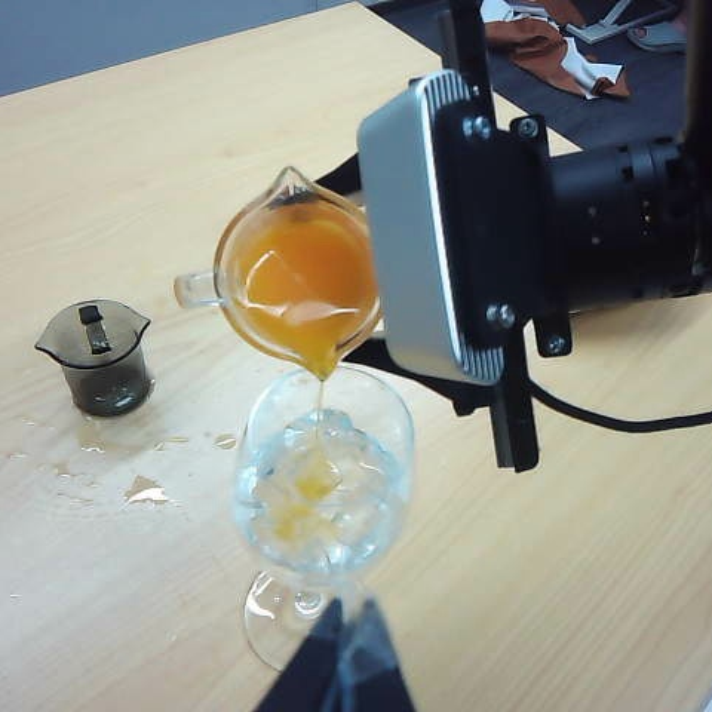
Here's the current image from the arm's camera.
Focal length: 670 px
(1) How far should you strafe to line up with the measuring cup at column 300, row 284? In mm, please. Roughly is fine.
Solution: left: 33 millimetres
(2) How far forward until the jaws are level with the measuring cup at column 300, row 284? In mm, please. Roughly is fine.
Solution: 156 millimetres
